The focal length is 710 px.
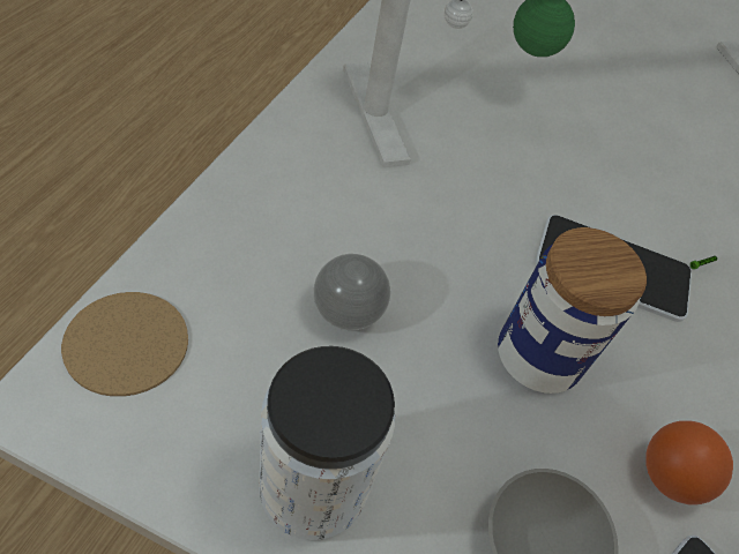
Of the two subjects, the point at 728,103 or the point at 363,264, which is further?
the point at 728,103

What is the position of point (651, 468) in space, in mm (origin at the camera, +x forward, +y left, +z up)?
(555, -228, -154)

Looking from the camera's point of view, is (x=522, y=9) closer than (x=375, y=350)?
No

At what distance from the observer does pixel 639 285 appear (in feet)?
1.712

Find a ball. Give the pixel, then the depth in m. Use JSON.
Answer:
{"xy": [351, 291], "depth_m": 0.581}

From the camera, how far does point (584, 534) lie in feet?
1.767

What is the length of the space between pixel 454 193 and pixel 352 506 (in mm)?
378

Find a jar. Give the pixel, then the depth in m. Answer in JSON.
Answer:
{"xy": [323, 440], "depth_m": 0.407}

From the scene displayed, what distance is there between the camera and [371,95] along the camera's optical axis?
76.1 centimetres

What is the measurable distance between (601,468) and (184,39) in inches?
67.12

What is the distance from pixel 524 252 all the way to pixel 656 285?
13.8cm

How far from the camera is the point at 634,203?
776mm

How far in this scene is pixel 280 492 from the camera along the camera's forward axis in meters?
0.458

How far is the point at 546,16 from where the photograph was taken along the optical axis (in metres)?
0.726

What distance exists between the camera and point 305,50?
6.473ft

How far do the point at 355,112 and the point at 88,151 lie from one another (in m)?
1.057

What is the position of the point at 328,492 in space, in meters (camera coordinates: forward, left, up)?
(0.433, 0.025, -0.131)

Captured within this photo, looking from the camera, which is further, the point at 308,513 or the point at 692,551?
the point at 692,551

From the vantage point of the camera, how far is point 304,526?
0.491 m
